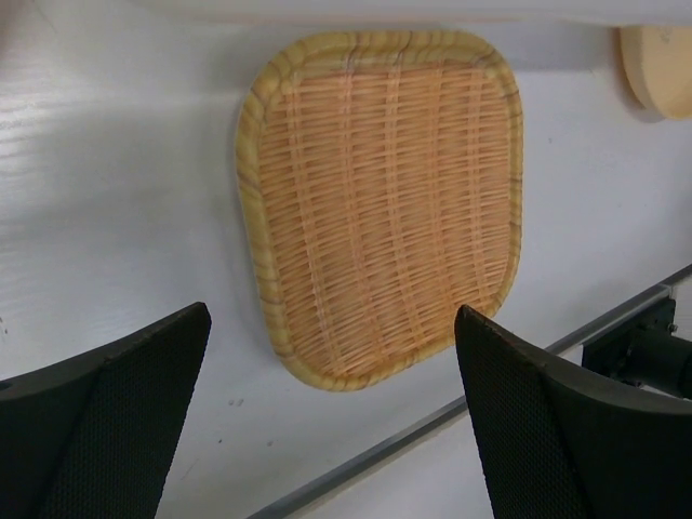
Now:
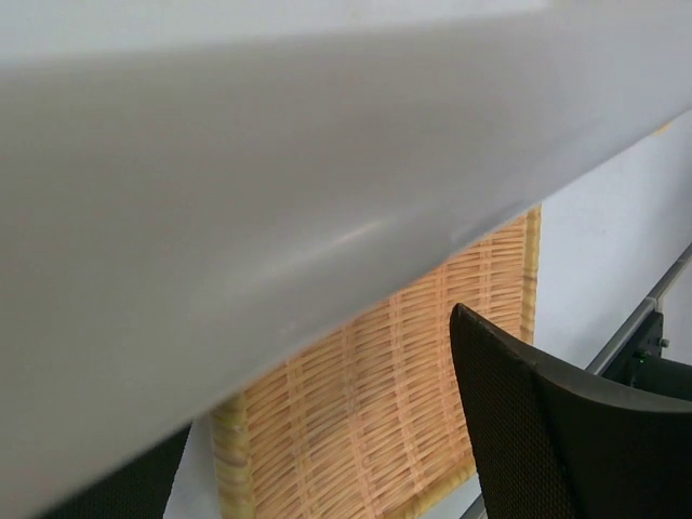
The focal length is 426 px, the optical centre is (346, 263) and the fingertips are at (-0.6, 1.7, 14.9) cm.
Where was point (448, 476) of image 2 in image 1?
[444, 337]
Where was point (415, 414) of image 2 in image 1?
[415, 290]
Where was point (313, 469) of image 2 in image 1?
[328, 299]
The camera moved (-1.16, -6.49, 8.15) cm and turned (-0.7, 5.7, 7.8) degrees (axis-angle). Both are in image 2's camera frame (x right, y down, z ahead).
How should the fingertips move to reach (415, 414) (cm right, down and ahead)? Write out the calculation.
Same point in image 1: (415, 290)
Lens distortion: small
Without the rotation = (415, 290) rotated by (0.7, -5.7, -7.8) degrees = (375, 278)
Parallax in y = 278 - 414 = -136 px
Pixels from centre = 278 - 263 = 15 px
Depth = (focal length * move down - pixels from centre * move ahead) / parallax = (426 * (-6.49) - 15 * 8.15) / (-136) = (-2764.74 - 122.25) / (-136) = -2886.99 / (-136) = 21.2 cm
Right of the camera = (x - centre x) * depth / focal length = (415 - 346) * 21.2 / 426 = 3.4 cm
Down from the camera = (y - centre y) * depth / focal length = (414 - 263) * 21.2 / 426 = 7.5 cm
From the fingertips = (right, down, depth) - fingertips = (3.4, 7.5, 21.2) - (-0.6, 1.7, 14.9) = (4.0, 5.8, 6.3) cm
Between the fingers? no
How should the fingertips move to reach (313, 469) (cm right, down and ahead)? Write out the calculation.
Same point in image 1: (328, 299)
Lens distortion: small
Without the rotation = (328, 299) rotated by (0.7, -5.7, -7.8) degrees = (290, 299)
Parallax in y = 299 - 469 = -170 px
Pixels from centre = 299 - 263 = 36 px
Depth = (focal length * move down - pixels from centre * move ahead) / parallax = (426 * (-6.49) - 36 * 8.15) / (-170) = (-2764.74 - 293.4) / (-170) = -3058.14 / (-170) = 18.0 cm
Right of the camera = (x - centre x) * depth / focal length = (313 - 346) * 18.0 / 426 = -1.4 cm
Down from the camera = (y - centre y) * depth / focal length = (469 - 263) * 18.0 / 426 = 8.7 cm
From the fingertips = (right, down, depth) - fingertips = (-1.4, 8.7, 18.0) - (-0.6, 1.7, 14.9) = (-0.8, 7.0, 3.1) cm
Between the fingers? no
